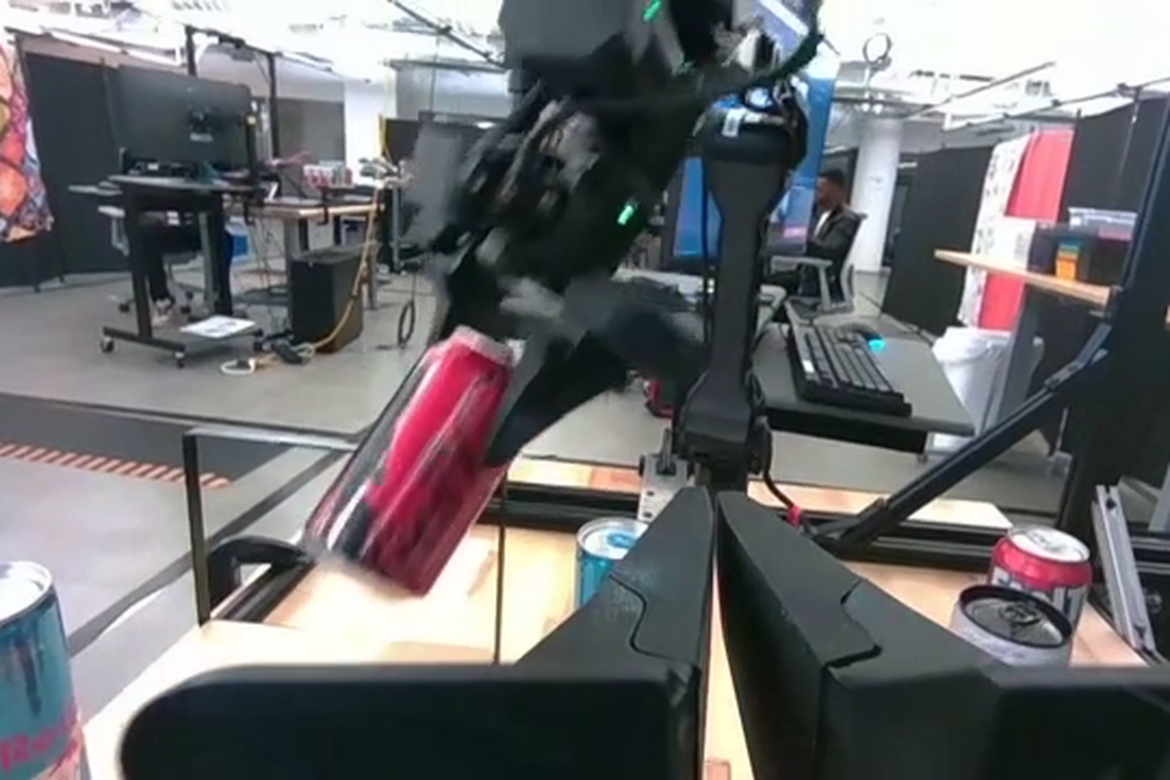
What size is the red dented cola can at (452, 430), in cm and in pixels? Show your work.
Physical size ≈ 11.9 cm
Opposite edges: (362, 566), (509, 346)
Size in the image = √((509 - 362)² + (566 - 346)²) = 265 px
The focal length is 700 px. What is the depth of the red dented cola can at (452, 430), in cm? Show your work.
Distance = focal length × physical size / size in the image = 700 × 11.9 / 265 = 31.4 cm
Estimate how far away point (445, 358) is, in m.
0.334
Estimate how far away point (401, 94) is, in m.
5.013
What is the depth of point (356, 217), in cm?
495.9
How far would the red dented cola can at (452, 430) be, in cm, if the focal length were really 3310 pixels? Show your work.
Distance = focal length × physical size / size in the image = 3310 × 11.9 / 265 = 148.6 cm
